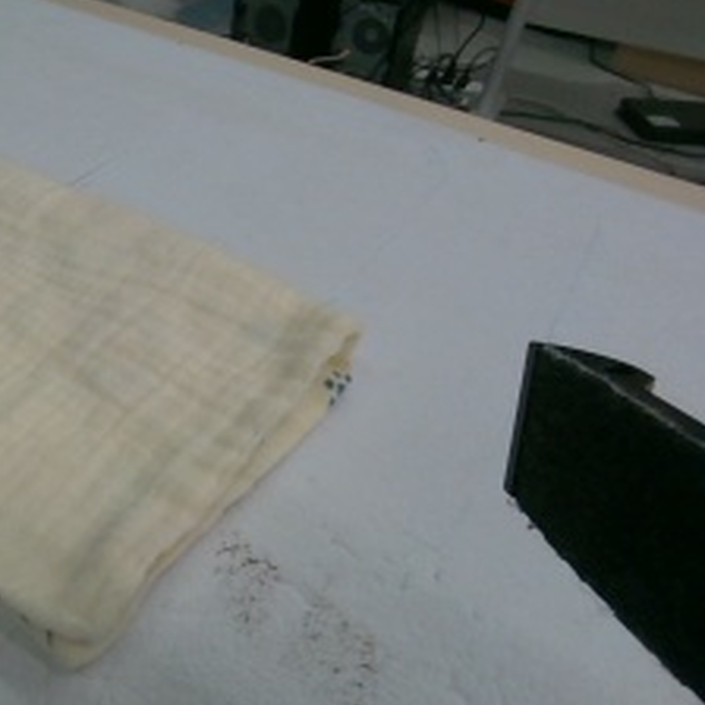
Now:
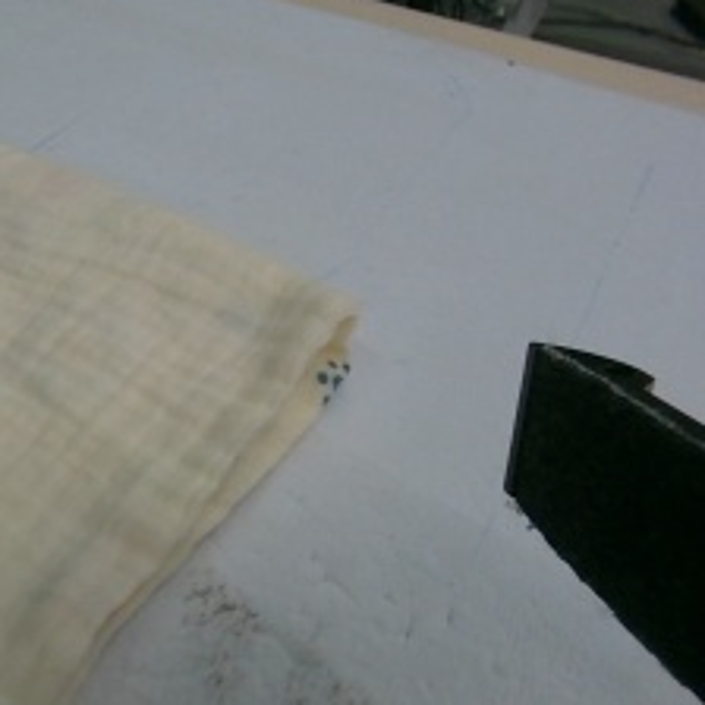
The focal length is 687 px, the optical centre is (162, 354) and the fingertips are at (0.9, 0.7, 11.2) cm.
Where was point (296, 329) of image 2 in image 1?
[311, 340]
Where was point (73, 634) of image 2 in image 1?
[131, 567]
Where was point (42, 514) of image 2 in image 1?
[95, 479]
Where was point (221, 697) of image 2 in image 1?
[250, 630]
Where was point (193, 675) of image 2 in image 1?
[225, 613]
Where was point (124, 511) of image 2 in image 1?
[167, 477]
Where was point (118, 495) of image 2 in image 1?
[160, 466]
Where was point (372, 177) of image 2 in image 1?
[367, 225]
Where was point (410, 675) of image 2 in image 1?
[405, 617]
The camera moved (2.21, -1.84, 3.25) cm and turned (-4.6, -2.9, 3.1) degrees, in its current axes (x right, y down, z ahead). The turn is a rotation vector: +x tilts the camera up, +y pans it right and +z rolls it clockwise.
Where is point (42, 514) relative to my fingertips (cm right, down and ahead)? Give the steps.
In image 1: (95, 479)
Lens distortion: small
Without the rotation = (95, 479) rotated by (4.6, 2.9, -3.1) degrees = (136, 425)
Shift in x = 136 − 42 = 94 px
Pixels from centre = 136 − 162 = -26 px
Depth = (focal length × move right − pixels from centre × move ahead) / shift = (687 × 2.21 − (-26) × 3.25) / 94 = (1518.27 − (-84.5)) / 94 = 1602.77 / 94 = 17.1 cm
Right of the camera = (x − centre x) × depth / focal length = (42 − 162) × 17.1 / 687 = -3.0 cm
Down from the camera = (y − centre y) × depth / focal length = (514 − 354) × 17.1 / 687 = 4.0 cm
From the fingertips = (right, down, depth) − fingertips = (-3.0, 4.0, 17.1) − (0.9, 0.7, 11.2) = (-3.9, 3.3, 5.9) cm
Between the fingers? no
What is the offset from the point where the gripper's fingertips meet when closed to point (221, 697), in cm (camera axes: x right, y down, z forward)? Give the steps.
In image 1: (250, 630)
Lens distortion: small
Without the rotation = (250, 630) rotated by (4.6, 2.9, -3.1) degrees = (296, 564)
Shift in y = 564 − 697 = -133 px
Pixels from centre = 564 − 354 = 210 px
Depth = (focal length × move down − pixels from centre × move ahead) / shift = (687 × (-1.84) − 210 × 3.25) / (-133) = (-1264.08 − 682.5) / (-133) = -1946.58 / (-133) = 14.6 cm
Right of the camera = (x − centre x) × depth / focal length = (221 − 162) × 14.6 / 687 = 1.3 cm
Down from the camera = (y − centre y) × depth / focal length = (697 − 354) × 14.6 / 687 = 7.3 cm
From the fingertips = (right, down, depth) − fingertips = (1.3, 7.3, 14.6) − (0.9, 0.7, 11.2) = (0.4, 6.6, 3.4) cm
Between the fingers? no
